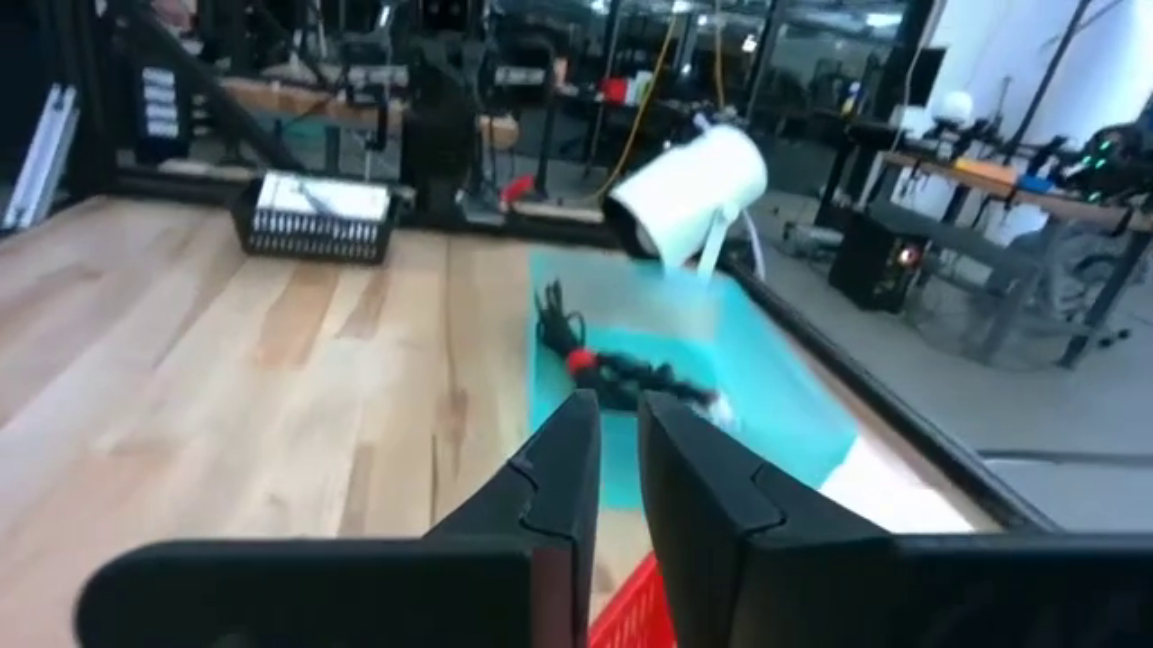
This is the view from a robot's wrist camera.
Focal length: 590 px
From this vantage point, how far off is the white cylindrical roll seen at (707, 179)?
Depth: 58.9 cm.
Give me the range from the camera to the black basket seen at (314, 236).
It's 55.4 cm away.
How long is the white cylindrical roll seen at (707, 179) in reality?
around 17.0 cm
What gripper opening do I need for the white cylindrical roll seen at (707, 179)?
9.0 cm wide.
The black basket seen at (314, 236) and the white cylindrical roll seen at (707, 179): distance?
38.6 cm or so.
